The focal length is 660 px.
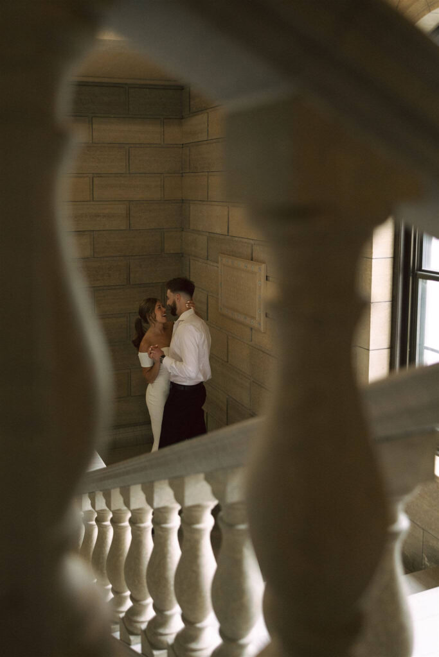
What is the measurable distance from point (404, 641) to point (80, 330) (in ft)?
2.05

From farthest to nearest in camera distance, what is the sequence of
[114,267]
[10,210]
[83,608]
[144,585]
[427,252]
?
[114,267], [427,252], [144,585], [83,608], [10,210]

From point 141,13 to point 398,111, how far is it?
0.21 meters

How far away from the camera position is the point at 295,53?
0.47 metres

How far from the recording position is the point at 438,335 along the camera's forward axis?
4.28 metres

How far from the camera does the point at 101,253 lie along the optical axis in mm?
7566

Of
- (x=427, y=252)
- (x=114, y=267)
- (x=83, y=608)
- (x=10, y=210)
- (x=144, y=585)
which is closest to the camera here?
(x=10, y=210)

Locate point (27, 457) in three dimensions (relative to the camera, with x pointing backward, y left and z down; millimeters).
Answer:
(-440, 129, 86)

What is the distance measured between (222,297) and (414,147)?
629cm

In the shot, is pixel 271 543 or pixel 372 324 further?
pixel 372 324

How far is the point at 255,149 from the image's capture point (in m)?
0.52

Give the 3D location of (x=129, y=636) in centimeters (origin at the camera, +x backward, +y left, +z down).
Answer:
(-193, 26, 90)

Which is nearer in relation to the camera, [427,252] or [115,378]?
[427,252]

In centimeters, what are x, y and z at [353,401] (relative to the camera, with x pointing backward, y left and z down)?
(-57, -12, 6)

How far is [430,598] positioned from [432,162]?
2068mm

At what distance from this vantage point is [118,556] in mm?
2258

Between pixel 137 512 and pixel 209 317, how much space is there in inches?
215

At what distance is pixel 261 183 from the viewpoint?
518 millimetres

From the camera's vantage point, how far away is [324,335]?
1.81ft

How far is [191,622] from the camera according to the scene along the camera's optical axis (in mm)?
1295

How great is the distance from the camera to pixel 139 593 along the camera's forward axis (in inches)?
73.5

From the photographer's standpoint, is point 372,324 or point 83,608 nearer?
point 83,608

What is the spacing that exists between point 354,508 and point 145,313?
19.1ft
